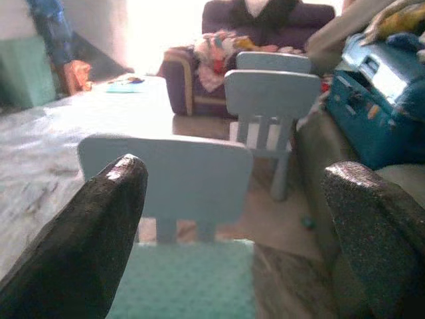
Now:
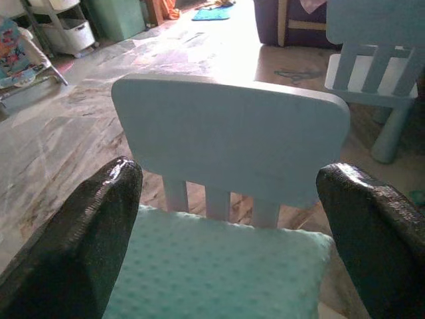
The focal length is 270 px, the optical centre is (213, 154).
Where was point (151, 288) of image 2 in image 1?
[129, 297]
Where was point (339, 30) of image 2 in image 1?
[235, 105]
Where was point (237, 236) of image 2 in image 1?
[189, 249]
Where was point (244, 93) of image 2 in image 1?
[188, 144]
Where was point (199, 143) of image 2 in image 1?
[154, 183]
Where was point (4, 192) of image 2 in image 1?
out of view
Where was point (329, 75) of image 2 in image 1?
[231, 136]
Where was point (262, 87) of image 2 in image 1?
[199, 140]
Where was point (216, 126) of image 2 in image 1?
[167, 169]
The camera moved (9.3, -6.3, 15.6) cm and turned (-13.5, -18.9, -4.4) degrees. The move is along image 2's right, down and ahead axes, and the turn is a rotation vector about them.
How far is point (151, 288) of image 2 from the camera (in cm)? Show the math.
Same point in image 1: (129, 297)
Lens distortion: small
Corrected for the turn = (129, 297) rotated by (13.5, 18.9, 4.4) degrees = (217, 216)
Shift in y = 216 - 288 = -72 px
Pixels from centre = 216 - 154 = 62 px
Depth = (focal length * move down - pixels from centre * move ahead) / shift = (270 * (-6.3) - 62 * 15.6) / (-72) = (-1701 - 967.2) / (-72) = -2668.2 / (-72) = 37.1 cm
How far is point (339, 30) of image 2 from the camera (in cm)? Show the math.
Same point in image 1: (235, 105)
Lens distortion: small
Corrected for the turn = (235, 105) rotated by (13.5, 18.9, 4.4) degrees = (344, 32)
Shift in x = 344 - 339 = 5 px, too small to triangulate
Depth ≈ 80.2 cm
